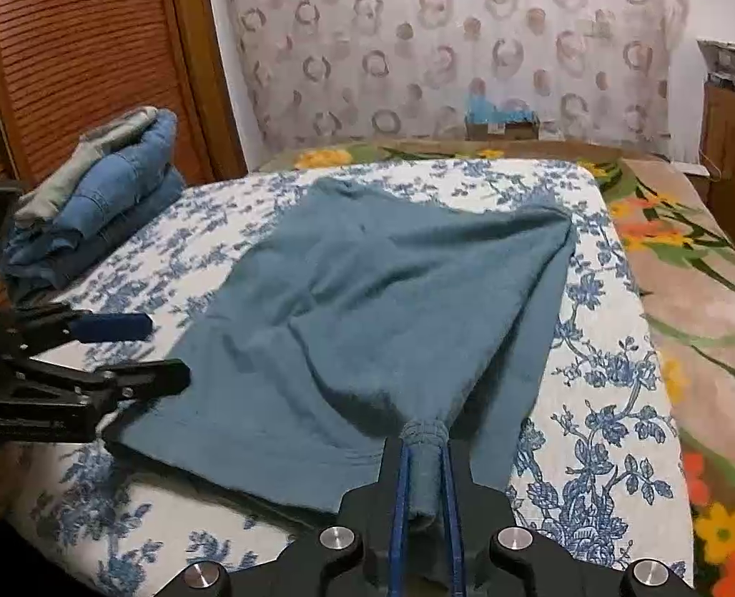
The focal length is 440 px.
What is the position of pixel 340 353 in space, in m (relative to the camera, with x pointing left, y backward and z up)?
(0.015, -0.245, -0.030)

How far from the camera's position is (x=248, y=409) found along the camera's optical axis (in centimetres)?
22.5

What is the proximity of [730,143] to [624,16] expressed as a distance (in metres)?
0.740

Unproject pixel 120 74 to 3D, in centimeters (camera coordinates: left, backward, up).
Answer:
(76.2, -106.8, 68.5)

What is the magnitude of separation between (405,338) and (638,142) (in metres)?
2.130

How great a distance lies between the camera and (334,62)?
6.722 ft

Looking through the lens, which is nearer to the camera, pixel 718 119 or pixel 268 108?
pixel 718 119

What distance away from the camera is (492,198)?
15.96 inches

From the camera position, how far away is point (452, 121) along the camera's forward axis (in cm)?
205.7

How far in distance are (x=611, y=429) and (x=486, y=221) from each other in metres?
0.201

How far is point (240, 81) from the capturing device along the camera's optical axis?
221.2 centimetres

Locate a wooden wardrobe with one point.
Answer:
(34, 68)

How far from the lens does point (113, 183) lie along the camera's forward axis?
0.460 metres

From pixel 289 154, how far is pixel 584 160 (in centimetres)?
106.9

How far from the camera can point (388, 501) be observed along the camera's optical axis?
0.089 m

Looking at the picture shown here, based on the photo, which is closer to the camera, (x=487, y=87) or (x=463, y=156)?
(x=463, y=156)

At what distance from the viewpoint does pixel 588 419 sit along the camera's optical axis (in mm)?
187
